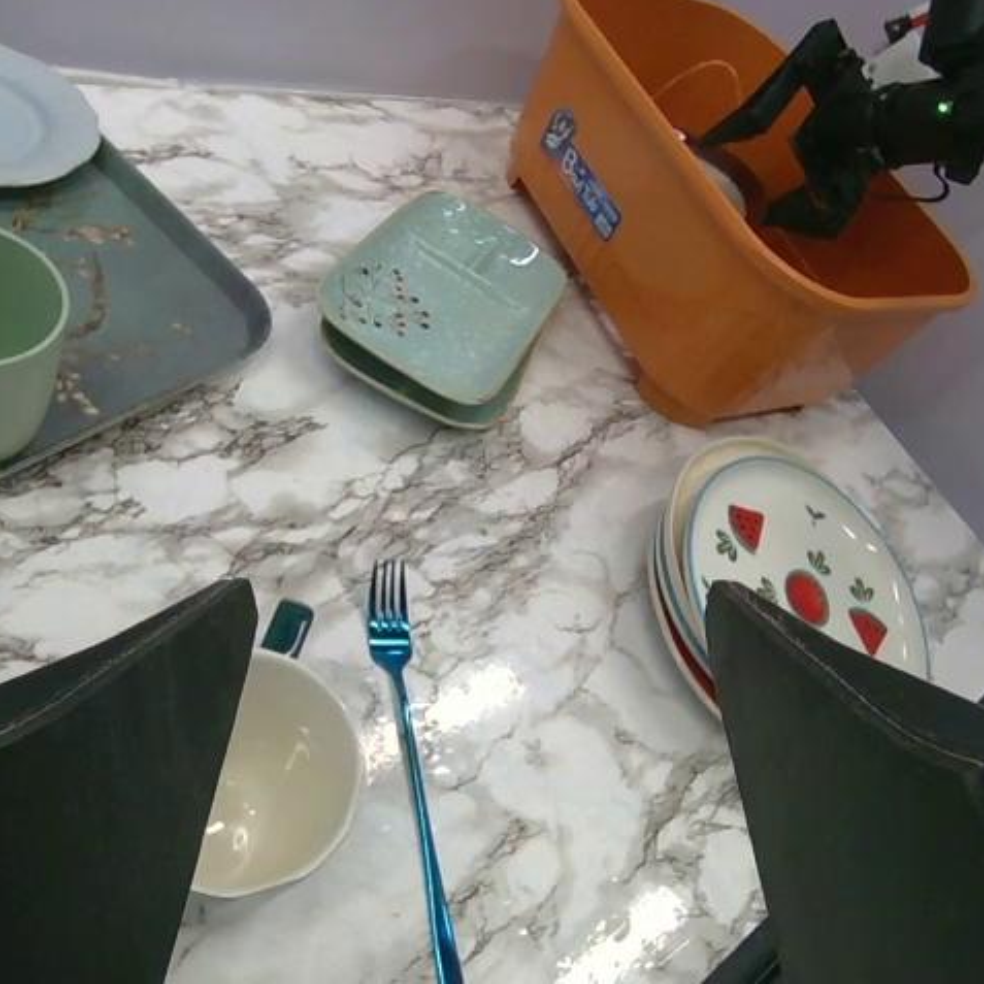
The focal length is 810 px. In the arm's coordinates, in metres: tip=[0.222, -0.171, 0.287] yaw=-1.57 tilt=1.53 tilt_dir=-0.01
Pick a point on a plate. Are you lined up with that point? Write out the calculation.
Plate: at (776, 529)
Where the gripper would land, going straight down: (274, 852)
Gap right in the image ≈ 0.299 m
Gap up in the image ≈ 0.244 m
Image right, in the arm's axes = (cos(yaw), sin(yaw)) = (cos(-1.57), sin(-1.57)) = (0.001, -1.000)
Image up, in the arm's axes = (-sin(yaw), cos(yaw)) = (1.000, 0.001)
Move = gap right × image right + gap up × image up = 0.299 × (0.001, -1.000) + 0.244 × (1.000, 0.001) = (0.244, -0.299) m
Goal = tip + move = (0.222, -0.171) + (0.244, -0.299) = (0.466, -0.470) m
Length of the move = √(0.244² + (-0.299)²) = 0.386 m
Lined up (within 0.02 m)? 0.386 ≥ 0.02, so no
